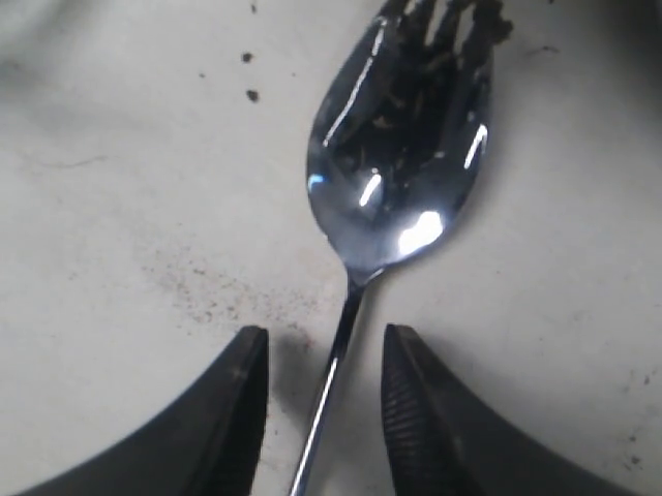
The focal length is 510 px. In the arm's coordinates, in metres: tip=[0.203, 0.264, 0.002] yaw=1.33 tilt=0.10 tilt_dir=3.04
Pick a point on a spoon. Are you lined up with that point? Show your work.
Spoon: at (398, 136)
Spot straight below the gripper: (327, 345)
Error right in the picture ~ 0.015 m
Error up in the picture ~ 0.052 m
Picture right, in the arm's axes = (cos(yaw), sin(yaw)) = (cos(1.33), sin(1.33)) = (0.238, 0.971)
Picture up, in the arm's axes = (-sin(yaw), cos(yaw)) = (-0.971, 0.238)
Move = error right * picture right + error up * picture up = 0.015 * (0.238, 0.971) + 0.052 * (-0.971, 0.238) = (-0.047, 0.027) m
Goal = tip + move = (0.203, 0.264) + (-0.047, 0.027) = (0.156, 0.291) m
Length of the move = sqrt((-0.047)**2 + 0.027**2) = 0.054 m
Lined up (within 0.02 m)? 0.054 >= 0.02, so no
